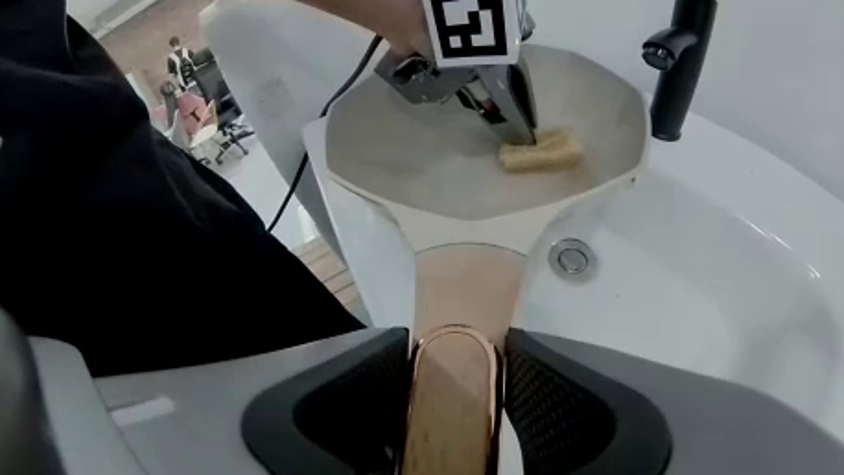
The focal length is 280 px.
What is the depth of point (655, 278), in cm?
25.0
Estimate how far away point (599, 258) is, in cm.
28.6
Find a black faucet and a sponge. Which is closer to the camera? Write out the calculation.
Black faucet: pixel (677, 50), depth ≈ 15.4 cm
Sponge: pixel (555, 151), depth ≈ 28.5 cm
Depths: 15.4 < 28.5
Answer: black faucet
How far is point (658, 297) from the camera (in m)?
0.240
